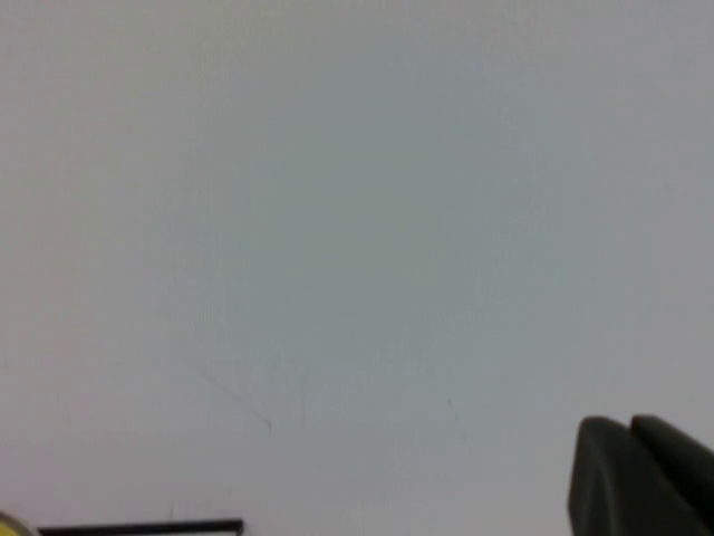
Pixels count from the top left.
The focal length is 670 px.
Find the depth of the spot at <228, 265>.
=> 0.56 metres
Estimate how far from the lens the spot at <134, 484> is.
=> 0.59 metres
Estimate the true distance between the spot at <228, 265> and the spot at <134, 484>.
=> 0.21 metres
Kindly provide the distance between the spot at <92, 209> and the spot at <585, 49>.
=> 0.40 metres
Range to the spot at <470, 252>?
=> 0.55 metres
